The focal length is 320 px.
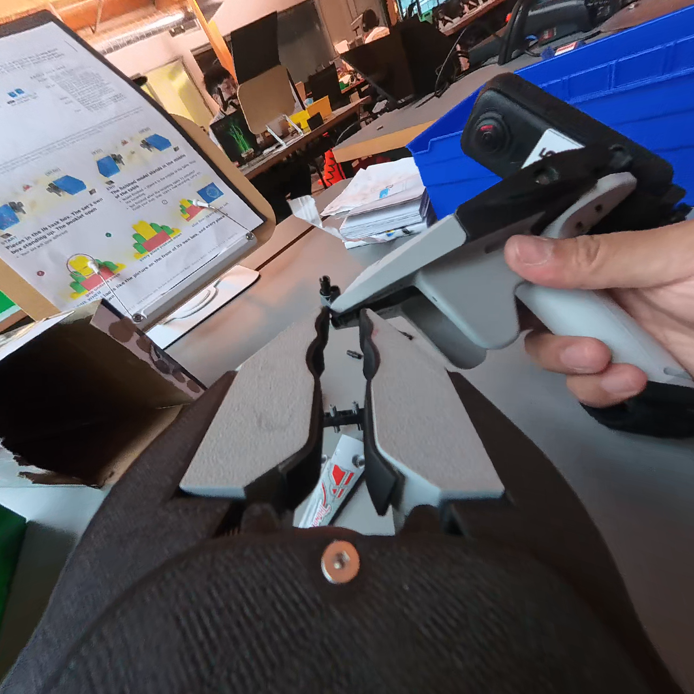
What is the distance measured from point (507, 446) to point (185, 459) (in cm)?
7.2

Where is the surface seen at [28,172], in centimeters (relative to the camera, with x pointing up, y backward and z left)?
(21.8, -38.7, 39.5)

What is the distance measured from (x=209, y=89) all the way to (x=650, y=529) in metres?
4.947

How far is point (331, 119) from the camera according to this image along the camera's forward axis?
1865mm

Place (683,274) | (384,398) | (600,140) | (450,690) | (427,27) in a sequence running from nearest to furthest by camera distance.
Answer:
(450,690)
(384,398)
(683,274)
(600,140)
(427,27)

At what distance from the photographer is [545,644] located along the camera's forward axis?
0.142 feet

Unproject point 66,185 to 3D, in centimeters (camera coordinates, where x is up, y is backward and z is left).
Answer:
(20.9, -40.0, 35.9)

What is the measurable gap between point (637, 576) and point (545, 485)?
0.118 metres

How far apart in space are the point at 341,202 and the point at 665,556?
645 millimetres

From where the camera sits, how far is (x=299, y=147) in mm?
1789

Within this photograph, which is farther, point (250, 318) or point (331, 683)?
point (250, 318)

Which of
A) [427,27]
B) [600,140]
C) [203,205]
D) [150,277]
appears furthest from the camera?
[427,27]

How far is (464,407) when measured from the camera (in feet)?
0.274

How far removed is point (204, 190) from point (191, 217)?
0.049m

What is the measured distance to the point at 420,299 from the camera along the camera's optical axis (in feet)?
0.546

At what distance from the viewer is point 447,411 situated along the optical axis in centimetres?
8.2

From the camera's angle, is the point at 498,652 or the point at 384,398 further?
the point at 384,398

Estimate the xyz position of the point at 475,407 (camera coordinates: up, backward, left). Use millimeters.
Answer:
(-15, -84, -34)

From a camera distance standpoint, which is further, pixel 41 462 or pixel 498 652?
pixel 41 462

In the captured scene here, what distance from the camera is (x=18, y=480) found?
34.8 cm

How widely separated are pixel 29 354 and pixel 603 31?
32.48 inches

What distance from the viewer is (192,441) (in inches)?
2.91

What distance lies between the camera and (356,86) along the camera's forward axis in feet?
14.265
